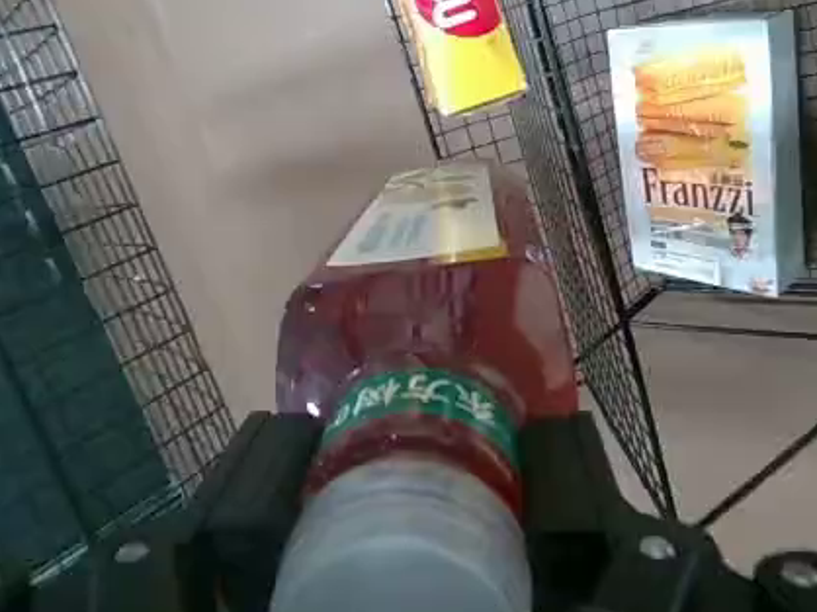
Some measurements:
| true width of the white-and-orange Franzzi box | 0.103 m. |
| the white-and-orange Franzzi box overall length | 0.158 m. |
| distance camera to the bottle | 0.154 m. |
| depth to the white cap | 0.097 m. |
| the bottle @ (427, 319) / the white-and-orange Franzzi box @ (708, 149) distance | 0.312 m. |
